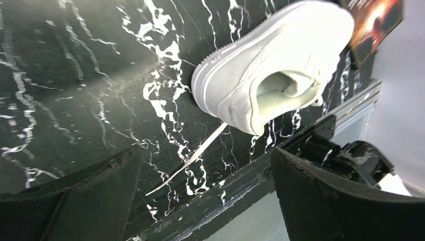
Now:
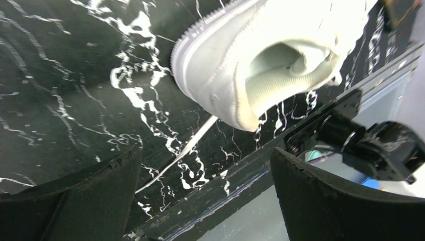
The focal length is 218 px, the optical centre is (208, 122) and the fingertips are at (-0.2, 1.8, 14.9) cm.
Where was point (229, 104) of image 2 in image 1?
[246, 112]
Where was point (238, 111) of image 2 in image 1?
[252, 118]
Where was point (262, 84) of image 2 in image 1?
[264, 101]
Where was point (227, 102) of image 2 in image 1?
[244, 111]
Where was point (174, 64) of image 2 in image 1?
[194, 83]
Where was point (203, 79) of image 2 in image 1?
[222, 95]
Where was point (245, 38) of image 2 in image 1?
[256, 66]
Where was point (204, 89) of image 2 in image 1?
[224, 102]
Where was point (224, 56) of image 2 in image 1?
[240, 79]
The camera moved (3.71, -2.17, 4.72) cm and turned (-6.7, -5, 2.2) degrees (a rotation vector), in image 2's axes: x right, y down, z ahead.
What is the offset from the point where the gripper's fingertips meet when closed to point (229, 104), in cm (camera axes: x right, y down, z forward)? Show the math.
Match in image 1: (246, 112)
Lens distortion: small
Without the rotation = (246, 112) rotated by (6.7, 5, -2.2) degrees = (266, 84)
Shift in x = 266 - 229 = 37 px
Pixels from centre = 266 - 208 = 58 px
Depth = (focal length · move right - pixels from centre · move ahead) / shift = (218 · 3.71 - 58 · 4.72) / 37 = (808.78 - 273.76) / 37 = 535.02 / 37 = 14.5 cm
Right of the camera = (x - centre x) · depth / focal length = (229 - 208) · 14.5 / 218 = 1.4 cm
Down from the camera = (y - centre y) · depth / focal length = (104 - 122) · 14.5 / 218 = -1.2 cm
From the fingertips = (right, down, depth) - fingertips = (1.4, -1.2, 14.5) - (-0.2, 1.8, 14.9) = (1.6, -3.0, -0.4) cm
If I closed now, would that point be between the fingertips? no
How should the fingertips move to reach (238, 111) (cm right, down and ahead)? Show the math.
Match in image 1: (252, 118)
Lens distortion: small
Without the rotation = (252, 118) rotated by (6.7, 5, -2.2) degrees = (272, 90)
Shift in x = 272 - 238 = 34 px
Pixels from centre = 272 - 208 = 64 px
Depth = (focal length · move right - pixels from centre · move ahead) / shift = (218 · 3.71 - 64 · 4.72) / 34 = (808.78 - 302.08) / 34 = 506.7 / 34 = 14.9 cm
Right of the camera = (x - centre x) · depth / focal length = (238 - 208) · 14.9 / 218 = 2.1 cm
Down from the camera = (y - centre y) · depth / focal length = (111 - 122) · 14.9 / 218 = -0.8 cm
From the fingertips = (right, down, depth) - fingertips = (2.1, -0.8, 14.9) - (-0.2, 1.8, 14.9) = (2.3, -2.6, 0.0) cm
If I closed now, would that point be between the fingertips? no
